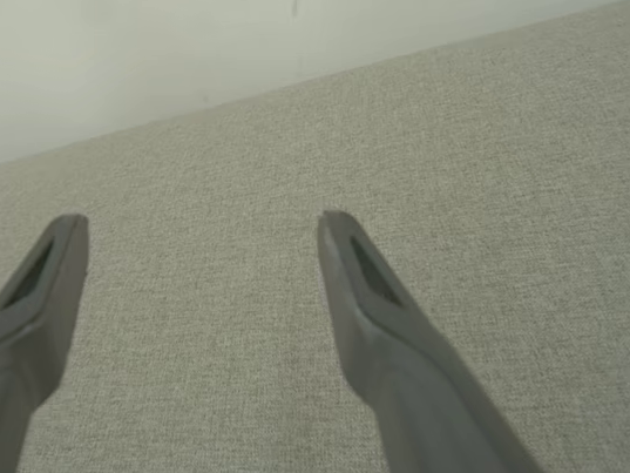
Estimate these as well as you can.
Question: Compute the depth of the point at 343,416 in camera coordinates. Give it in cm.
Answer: The point at 343,416 sits about 21.2 centimetres away.

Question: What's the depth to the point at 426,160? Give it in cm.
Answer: Its depth is about 29.4 centimetres.

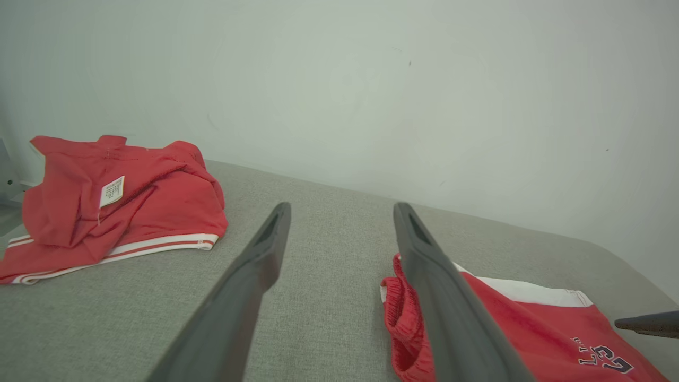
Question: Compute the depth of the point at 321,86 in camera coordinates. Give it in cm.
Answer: The point at 321,86 sits about 55.2 centimetres away.

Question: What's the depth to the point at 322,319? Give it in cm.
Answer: Its depth is about 23.7 centimetres.

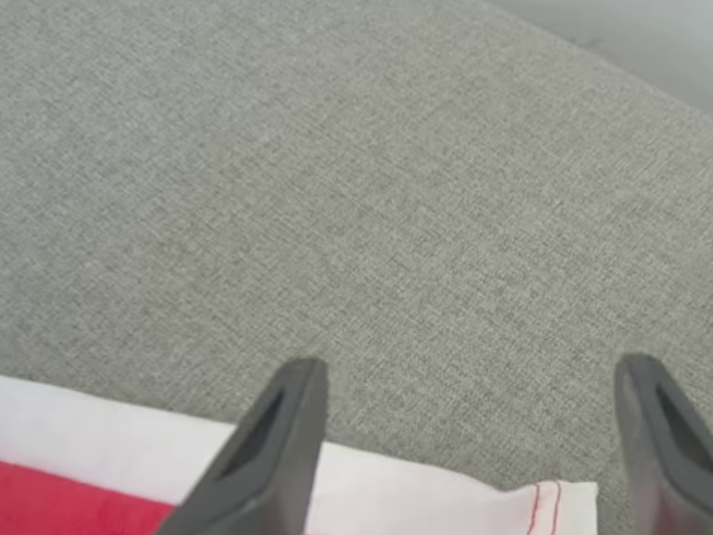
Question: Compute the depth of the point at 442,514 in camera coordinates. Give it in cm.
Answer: The point at 442,514 sits about 16.5 centimetres away.

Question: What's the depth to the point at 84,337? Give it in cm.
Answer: Its depth is about 21.1 centimetres.

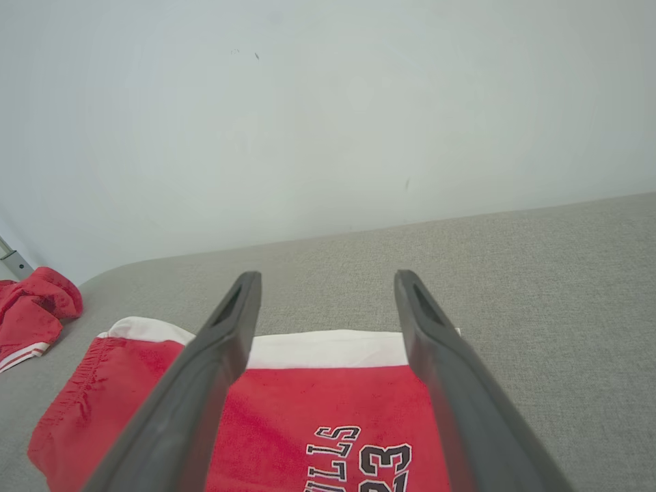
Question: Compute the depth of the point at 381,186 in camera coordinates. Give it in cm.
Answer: The point at 381,186 sits about 56.5 centimetres away.

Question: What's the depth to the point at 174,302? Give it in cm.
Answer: Its depth is about 41.2 centimetres.

